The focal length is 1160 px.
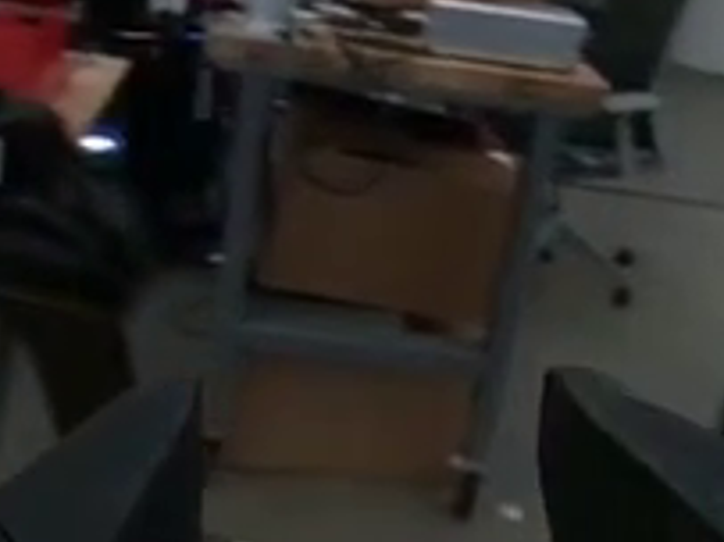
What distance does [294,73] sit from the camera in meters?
2.235

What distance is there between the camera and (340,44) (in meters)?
2.284

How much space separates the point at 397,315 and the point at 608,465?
99.82 inches

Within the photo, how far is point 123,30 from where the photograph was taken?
298.0cm

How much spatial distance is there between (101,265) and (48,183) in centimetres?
5.2

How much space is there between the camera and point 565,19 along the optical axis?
93.66 inches

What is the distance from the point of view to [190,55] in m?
2.626

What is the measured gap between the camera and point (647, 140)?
419.3 cm

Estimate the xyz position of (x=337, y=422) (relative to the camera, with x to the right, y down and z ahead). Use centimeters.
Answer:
(-6.3, 34.5, 267.2)

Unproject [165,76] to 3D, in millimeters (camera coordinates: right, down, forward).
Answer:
(-479, -472, 2757)

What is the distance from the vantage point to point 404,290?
2.585 meters

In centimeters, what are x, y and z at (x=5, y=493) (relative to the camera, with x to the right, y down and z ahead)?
(-2.4, 1.5, 7.6)

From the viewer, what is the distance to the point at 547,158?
2.448 m

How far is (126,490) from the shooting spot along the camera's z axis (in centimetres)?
7.7

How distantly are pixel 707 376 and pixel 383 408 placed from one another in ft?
4.661
